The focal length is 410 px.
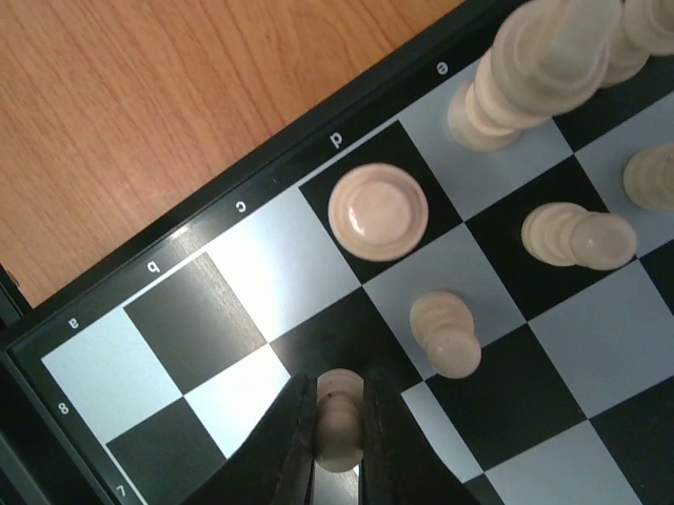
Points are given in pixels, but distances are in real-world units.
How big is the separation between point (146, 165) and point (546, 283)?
0.124 m

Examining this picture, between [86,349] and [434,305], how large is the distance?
0.103m

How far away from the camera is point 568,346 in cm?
10.9

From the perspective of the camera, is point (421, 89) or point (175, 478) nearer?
point (421, 89)

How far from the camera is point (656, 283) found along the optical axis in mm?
104

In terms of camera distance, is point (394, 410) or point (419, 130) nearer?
point (394, 410)

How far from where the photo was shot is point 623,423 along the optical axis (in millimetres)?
109

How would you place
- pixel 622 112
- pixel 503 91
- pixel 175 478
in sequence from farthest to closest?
pixel 175 478
pixel 622 112
pixel 503 91

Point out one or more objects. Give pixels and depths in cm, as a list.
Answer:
- board (190, 305): 11.9 cm

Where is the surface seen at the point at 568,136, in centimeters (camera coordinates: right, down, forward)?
(5.8, -2.9, 10.2)

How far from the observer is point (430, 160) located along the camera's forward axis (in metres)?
0.107

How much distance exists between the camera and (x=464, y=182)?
10.6cm

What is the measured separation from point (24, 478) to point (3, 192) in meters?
0.107

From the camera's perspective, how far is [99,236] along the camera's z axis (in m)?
0.137

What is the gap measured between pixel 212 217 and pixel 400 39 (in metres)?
0.075

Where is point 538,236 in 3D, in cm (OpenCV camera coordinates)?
(4.8, -0.4, 9.9)

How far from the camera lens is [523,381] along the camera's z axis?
0.364 feet

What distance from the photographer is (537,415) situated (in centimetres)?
11.2
